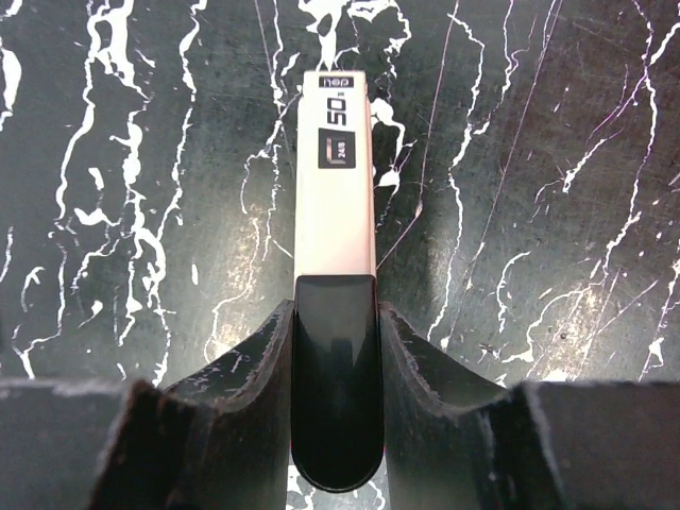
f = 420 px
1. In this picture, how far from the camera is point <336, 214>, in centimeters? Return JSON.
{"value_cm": 14.3}
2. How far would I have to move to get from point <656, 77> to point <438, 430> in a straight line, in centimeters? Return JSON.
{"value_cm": 19.3}
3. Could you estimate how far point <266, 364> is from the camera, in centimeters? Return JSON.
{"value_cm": 9.2}
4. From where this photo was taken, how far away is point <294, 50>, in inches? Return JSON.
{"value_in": 7.4}
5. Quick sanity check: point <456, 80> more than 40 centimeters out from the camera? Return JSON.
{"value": false}
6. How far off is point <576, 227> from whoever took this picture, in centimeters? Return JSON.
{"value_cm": 18.8}
